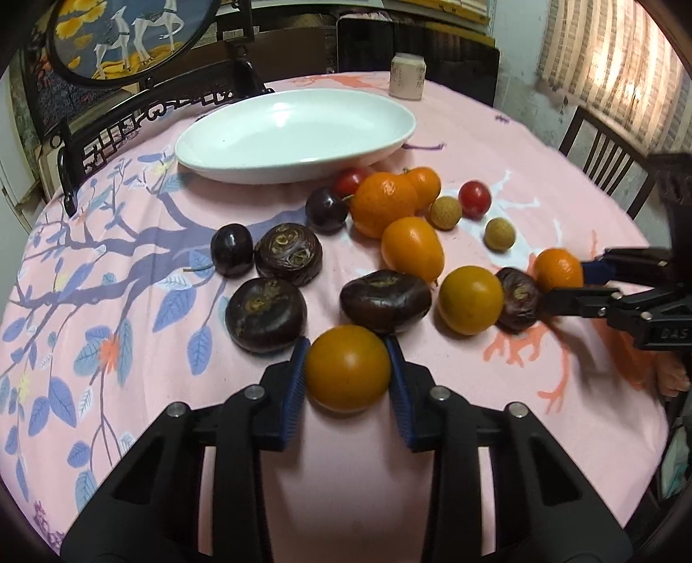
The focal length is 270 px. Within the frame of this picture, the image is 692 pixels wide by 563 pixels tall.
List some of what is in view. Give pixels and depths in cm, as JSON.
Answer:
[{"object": "dark carved chair", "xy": [143, 117], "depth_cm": 27.7}, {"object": "white oval dish", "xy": [294, 134], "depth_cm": 26.9}, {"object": "pink tablecloth", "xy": [498, 143], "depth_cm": 30.3}, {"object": "smooth orange fruit", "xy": [348, 368], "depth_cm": 9.3}]

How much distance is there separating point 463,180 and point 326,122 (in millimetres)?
181

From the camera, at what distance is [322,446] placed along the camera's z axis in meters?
0.100

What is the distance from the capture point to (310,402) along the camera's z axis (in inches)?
4.42

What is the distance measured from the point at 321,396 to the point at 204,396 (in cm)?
6.5

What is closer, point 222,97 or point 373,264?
point 373,264

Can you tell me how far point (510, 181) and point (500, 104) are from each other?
5.039 feet

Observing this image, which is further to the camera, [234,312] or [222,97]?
[222,97]

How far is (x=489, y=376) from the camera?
11.9 cm

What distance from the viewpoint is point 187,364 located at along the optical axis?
11.8 centimetres

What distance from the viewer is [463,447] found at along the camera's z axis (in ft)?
0.175

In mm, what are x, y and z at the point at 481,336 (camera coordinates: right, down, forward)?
(77, 35, 135)

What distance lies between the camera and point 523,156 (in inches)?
11.34

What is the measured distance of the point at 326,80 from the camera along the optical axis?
18.84 inches

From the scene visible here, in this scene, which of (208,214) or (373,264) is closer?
(373,264)

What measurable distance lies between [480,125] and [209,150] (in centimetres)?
39.7

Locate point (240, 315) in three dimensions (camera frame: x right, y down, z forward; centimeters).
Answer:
(-5.0, 1.9, 11.8)

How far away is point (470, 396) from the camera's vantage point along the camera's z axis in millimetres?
113
